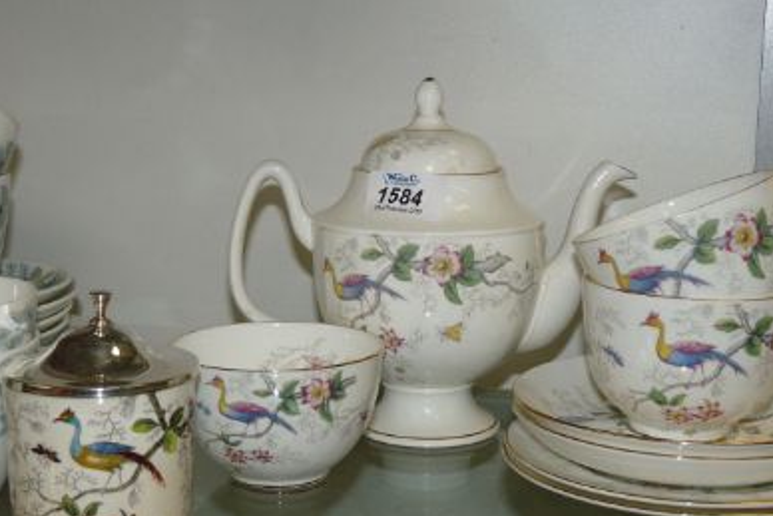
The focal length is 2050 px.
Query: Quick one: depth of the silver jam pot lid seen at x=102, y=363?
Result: It's roughly 82.3 centimeters from the lens.
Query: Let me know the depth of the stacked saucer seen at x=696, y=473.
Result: It's roughly 86.4 centimeters from the lens.
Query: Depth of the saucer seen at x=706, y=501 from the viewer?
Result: The saucer seen at x=706, y=501 sits about 85.7 centimeters away.
